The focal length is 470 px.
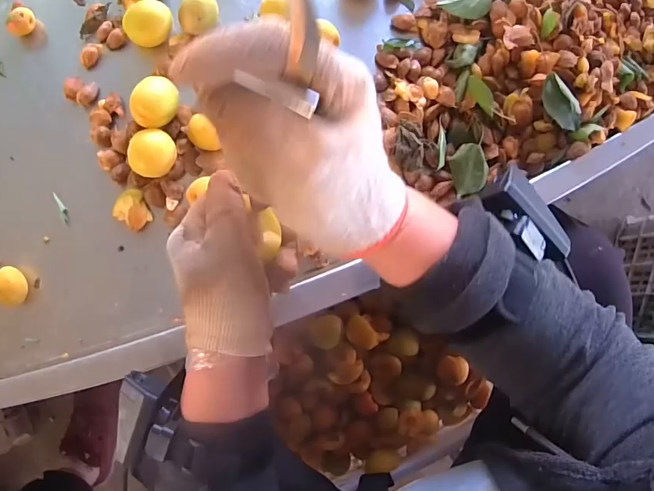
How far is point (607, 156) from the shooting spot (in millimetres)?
400

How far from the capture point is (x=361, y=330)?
0.60 m

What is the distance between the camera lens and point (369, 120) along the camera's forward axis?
205 millimetres

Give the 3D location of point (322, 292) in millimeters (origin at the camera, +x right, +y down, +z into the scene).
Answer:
(-3, 37, 369)

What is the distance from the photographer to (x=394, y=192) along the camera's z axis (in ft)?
0.77

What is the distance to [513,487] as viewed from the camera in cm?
25.4

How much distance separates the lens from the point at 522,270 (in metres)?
0.27

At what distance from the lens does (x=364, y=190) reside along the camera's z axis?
0.21 m

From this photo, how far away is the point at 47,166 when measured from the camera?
40.0 centimetres

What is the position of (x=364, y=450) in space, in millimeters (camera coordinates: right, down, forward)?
(56, 271, 581)

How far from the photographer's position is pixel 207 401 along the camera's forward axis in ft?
0.93

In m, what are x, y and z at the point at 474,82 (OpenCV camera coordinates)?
(0.141, -0.146, 0.405)

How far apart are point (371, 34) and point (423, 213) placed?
1.032 ft
